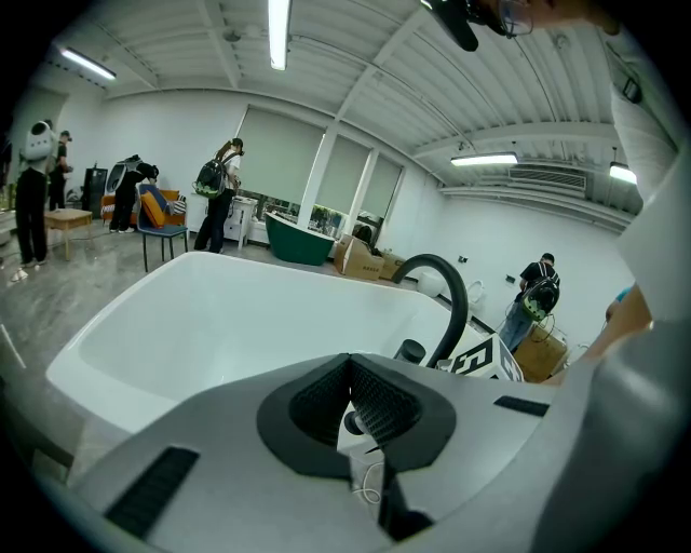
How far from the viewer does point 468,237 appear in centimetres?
294.5

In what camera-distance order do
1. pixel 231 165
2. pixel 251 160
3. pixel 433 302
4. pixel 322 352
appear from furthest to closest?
1. pixel 251 160
2. pixel 231 165
3. pixel 433 302
4. pixel 322 352

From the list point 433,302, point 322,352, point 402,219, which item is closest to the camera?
point 322,352

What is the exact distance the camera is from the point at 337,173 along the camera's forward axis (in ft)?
9.121

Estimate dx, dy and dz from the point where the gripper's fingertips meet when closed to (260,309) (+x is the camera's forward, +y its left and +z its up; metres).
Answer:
(0.569, 0.399, -0.103)

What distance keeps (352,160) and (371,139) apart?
573mm

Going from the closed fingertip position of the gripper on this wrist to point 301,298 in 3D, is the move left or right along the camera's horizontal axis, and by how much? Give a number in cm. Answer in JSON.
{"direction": "left", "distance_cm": 22.2}

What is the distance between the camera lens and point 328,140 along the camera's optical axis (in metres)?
2.442

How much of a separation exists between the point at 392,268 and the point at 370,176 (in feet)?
6.205

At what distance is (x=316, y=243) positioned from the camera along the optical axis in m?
2.495

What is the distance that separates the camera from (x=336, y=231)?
10.754 feet

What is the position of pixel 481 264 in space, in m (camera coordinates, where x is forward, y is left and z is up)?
(2.647, -2.620, 0.216)

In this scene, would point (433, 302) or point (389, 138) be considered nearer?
point (433, 302)

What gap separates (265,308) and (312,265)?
6.734ft

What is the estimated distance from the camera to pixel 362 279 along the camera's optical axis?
2.878 meters

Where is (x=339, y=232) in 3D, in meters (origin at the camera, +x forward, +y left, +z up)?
(3.311, 0.154, 0.884)

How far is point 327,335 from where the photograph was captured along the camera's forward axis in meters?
0.825

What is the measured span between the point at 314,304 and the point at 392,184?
3.335m

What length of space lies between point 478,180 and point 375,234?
255.6cm

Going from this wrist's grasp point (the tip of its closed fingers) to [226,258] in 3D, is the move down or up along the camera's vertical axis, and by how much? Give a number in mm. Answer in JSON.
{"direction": "up", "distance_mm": 125}

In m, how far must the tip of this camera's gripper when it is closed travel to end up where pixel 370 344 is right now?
0.913

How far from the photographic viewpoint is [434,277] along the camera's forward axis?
10.264ft

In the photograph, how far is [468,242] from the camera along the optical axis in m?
2.939

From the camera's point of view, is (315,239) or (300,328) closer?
(300,328)

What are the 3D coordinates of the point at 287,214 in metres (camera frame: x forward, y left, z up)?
(2.897, 1.132, 1.164)

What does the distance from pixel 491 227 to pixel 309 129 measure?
12.790 ft

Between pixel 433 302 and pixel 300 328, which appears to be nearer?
pixel 300 328
